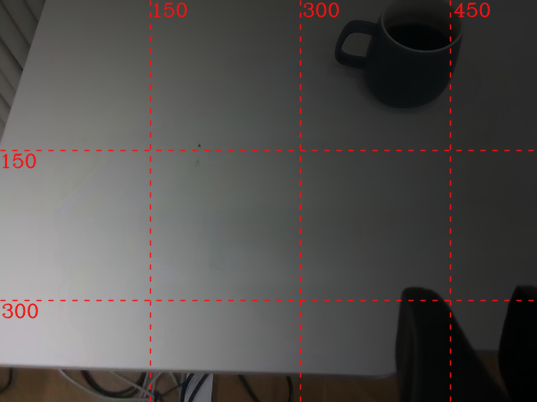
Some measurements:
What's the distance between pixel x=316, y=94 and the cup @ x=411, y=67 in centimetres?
Around 11.5 cm
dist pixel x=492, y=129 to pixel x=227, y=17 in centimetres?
Around 33.9 cm
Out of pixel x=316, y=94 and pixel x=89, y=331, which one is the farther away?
Pixel x=316, y=94
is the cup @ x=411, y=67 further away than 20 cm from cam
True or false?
True
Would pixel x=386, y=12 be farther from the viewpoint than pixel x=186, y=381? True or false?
False
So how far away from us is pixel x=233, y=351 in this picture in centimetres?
Around 46.5 cm
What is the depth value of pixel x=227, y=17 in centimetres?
Around 63.6 cm
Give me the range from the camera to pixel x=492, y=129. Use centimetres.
Around 55.4 cm
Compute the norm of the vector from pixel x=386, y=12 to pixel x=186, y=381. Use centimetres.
Around 104.7 cm
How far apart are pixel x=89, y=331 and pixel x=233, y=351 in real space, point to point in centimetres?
Around 13.5 cm
